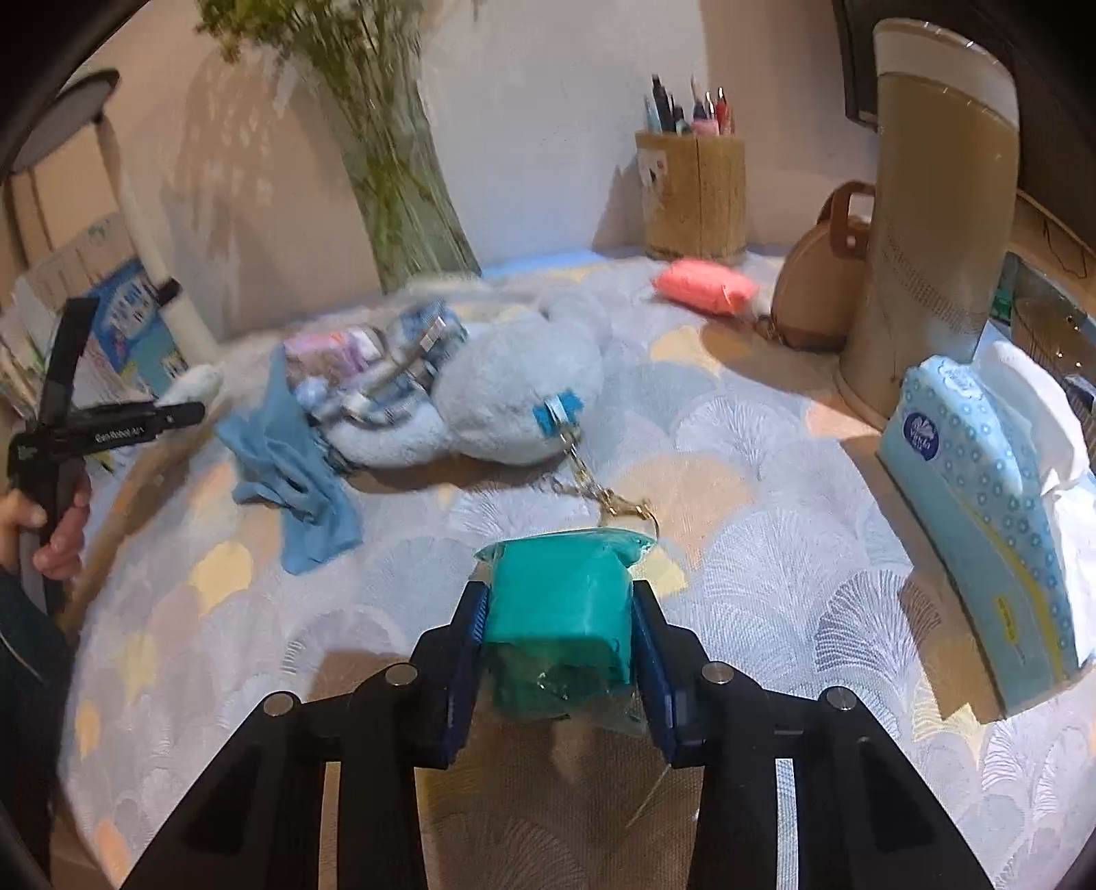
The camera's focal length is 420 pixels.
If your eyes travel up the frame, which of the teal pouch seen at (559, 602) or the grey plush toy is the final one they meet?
the grey plush toy

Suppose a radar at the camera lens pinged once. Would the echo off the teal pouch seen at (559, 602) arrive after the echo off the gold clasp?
no

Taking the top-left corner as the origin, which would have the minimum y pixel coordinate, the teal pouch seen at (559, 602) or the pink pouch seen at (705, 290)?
the pink pouch

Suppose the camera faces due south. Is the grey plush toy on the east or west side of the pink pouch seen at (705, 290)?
east

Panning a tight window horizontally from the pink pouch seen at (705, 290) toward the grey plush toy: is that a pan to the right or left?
left

